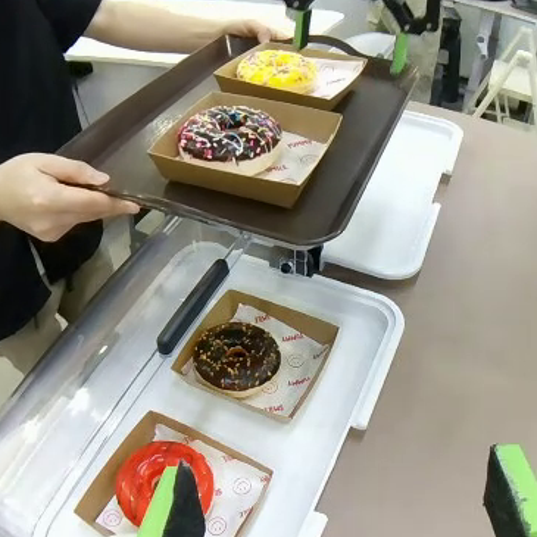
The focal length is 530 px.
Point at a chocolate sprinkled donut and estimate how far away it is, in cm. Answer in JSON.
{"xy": [239, 359], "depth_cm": 55.9}
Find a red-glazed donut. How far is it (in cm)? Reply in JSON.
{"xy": [137, 478], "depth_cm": 46.2}
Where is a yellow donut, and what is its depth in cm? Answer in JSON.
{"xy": [271, 66], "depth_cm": 55.9}
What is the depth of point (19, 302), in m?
0.725
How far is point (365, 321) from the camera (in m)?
0.624
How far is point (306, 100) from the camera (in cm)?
53.0
